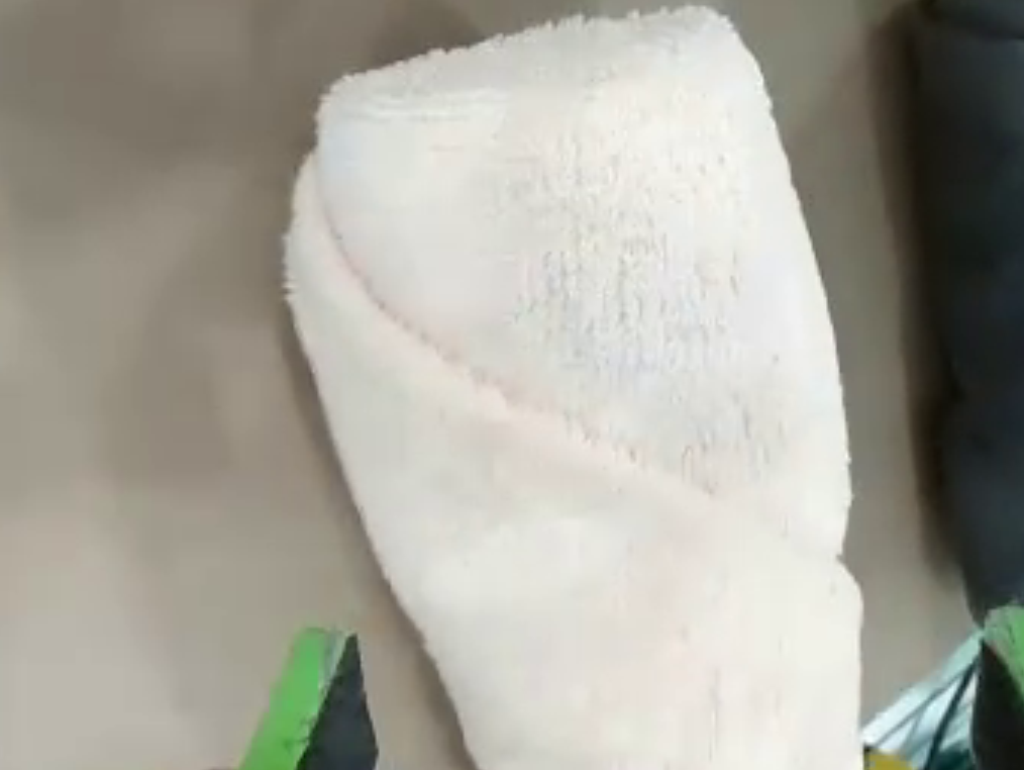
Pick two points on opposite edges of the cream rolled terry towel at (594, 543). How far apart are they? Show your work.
Physical size: about 7.6 cm
Opposite edges: (397, 600), (848, 471)
Apparent size = sqrt((848 - 397)^2 + (600 - 471)^2) = 469 px
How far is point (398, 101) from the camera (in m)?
0.146
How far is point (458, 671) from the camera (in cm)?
17.3
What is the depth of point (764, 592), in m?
0.166
